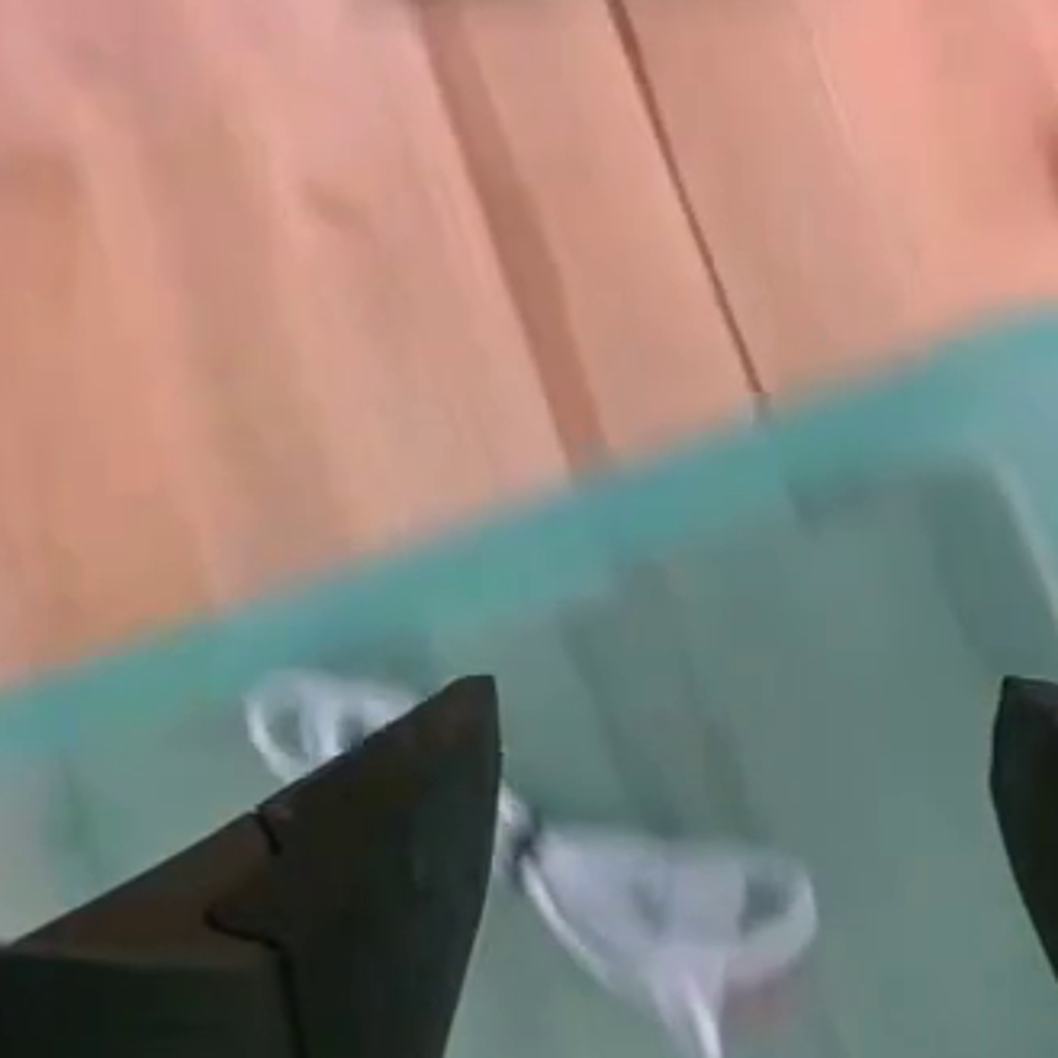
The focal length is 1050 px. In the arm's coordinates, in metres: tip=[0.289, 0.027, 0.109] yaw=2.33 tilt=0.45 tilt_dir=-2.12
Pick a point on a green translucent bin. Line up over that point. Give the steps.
Green translucent bin: pixel (747, 619)
Spot straight below the gripper: (786, 679)
Error right in the image: about -0.010 m
Error up in the image: about 0.013 m
Image right, in the arm's axes = (cos(yaw), sin(yaw)) = (cos(2.33), sin(2.33)) = (-0.688, 0.725)
Image up, in the arm's axes = (-sin(yaw), cos(yaw)) = (-0.725, -0.688)
Move = error right * image right + error up * image up = -0.010 * (-0.688, 0.725) + 0.013 * (-0.725, -0.688) = (-0.003, -0.016) m
New position = tip + move = (0.289, 0.027) + (-0.003, -0.016) = (0.286, 0.011) m
Length of the move = sqrt((-0.003)^2 + (-0.016)^2) = 0.016 m
Already lined up (within 0.02 m)? 0.016 < 0.02, so yes
